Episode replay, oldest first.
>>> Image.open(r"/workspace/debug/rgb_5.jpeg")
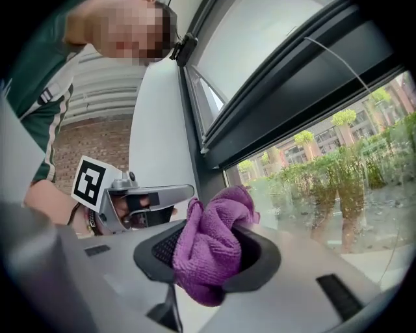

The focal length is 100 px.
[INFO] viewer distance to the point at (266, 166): 0.274 m
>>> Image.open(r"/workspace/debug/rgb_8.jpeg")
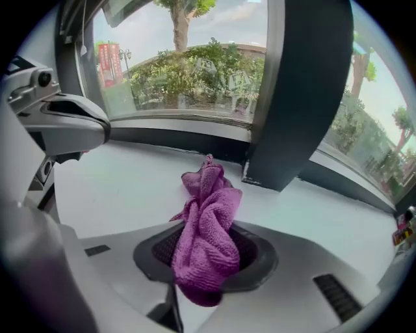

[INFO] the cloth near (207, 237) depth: 0.070 m
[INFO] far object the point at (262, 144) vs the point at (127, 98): the point at (127, 98)
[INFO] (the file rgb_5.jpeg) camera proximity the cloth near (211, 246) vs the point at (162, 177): the cloth near (211, 246)
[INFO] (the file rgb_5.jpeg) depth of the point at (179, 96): 0.478 m
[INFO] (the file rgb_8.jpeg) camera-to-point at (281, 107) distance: 0.073 m
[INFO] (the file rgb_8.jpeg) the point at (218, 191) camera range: 0.106 m
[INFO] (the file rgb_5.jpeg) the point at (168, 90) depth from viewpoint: 0.456 m
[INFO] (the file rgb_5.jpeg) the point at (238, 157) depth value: 0.303 m
